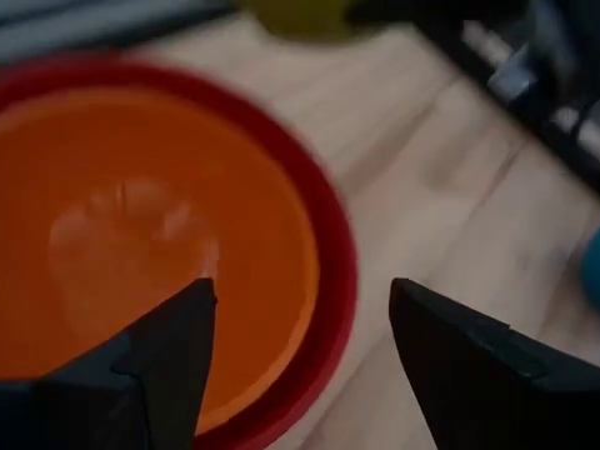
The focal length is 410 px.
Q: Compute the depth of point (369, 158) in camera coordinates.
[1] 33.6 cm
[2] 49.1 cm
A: [2]
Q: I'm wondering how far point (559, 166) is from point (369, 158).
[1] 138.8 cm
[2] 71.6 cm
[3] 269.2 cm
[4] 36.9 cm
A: [4]
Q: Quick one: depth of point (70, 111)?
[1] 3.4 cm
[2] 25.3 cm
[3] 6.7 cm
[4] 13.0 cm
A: [2]
